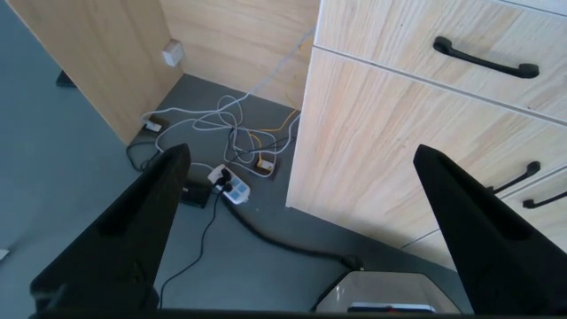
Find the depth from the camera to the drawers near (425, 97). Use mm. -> Approximately 455 millimetres.
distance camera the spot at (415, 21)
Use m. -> Roughly 0.367 metres.
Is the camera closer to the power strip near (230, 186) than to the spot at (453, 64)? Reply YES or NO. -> NO
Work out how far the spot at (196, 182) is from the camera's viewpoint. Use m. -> It's roughly 1.085 metres from the lens.
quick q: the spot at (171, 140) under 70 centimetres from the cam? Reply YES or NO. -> NO
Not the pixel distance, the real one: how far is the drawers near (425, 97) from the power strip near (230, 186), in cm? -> Roughly 76.5 centimetres.
